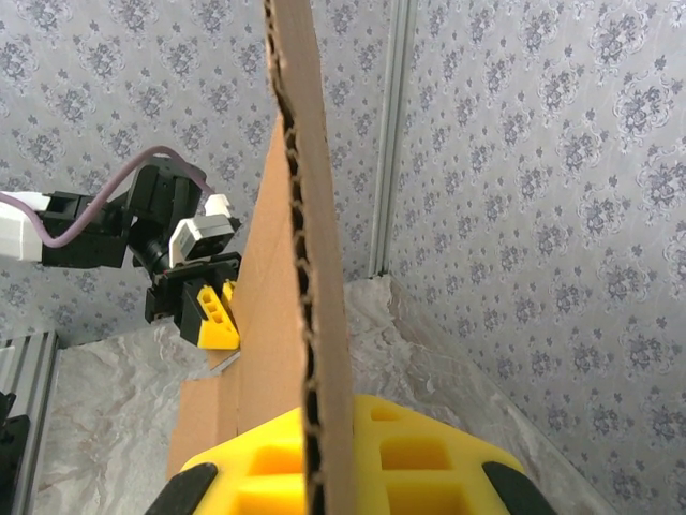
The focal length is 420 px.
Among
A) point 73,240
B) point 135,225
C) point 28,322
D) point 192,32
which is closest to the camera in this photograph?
point 73,240

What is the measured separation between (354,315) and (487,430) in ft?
1.139

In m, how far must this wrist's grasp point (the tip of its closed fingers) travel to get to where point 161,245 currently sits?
0.406

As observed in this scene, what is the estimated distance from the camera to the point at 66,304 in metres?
0.807

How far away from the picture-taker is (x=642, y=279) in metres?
0.493

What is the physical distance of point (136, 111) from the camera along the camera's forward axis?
2.259 ft

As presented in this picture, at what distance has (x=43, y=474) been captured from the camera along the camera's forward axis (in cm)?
57.8

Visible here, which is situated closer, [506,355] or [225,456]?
[225,456]

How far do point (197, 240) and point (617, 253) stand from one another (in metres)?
0.491

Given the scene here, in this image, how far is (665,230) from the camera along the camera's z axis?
460 mm

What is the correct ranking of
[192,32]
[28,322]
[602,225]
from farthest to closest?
1. [28,322]
2. [192,32]
3. [602,225]

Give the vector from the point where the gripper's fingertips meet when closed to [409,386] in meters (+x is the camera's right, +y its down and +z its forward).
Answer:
(0.115, 0.192, 0.646)

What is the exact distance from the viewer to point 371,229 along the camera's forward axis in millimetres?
1032

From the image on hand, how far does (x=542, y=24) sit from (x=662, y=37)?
16.0 cm

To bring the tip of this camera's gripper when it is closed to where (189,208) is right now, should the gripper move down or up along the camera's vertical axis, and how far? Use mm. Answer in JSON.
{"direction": "up", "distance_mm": 88}

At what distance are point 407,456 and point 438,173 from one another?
78.5 centimetres

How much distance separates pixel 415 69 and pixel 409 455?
0.860 m

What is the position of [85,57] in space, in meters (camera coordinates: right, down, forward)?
(-0.390, -0.302, 0.623)

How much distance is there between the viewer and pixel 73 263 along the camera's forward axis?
425mm

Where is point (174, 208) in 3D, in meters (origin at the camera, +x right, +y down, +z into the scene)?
(-0.179, -0.052, 0.439)

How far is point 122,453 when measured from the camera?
2.002 ft

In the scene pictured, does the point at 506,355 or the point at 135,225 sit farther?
the point at 506,355

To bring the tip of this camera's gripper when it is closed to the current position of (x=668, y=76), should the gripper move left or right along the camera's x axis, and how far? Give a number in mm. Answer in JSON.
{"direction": "right", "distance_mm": 336}

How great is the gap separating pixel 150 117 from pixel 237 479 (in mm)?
763

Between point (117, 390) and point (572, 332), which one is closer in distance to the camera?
point (572, 332)

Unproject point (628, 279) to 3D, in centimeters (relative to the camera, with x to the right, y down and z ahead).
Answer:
(34.8, 2.6, 50.8)

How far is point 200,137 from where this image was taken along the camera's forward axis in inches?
29.70
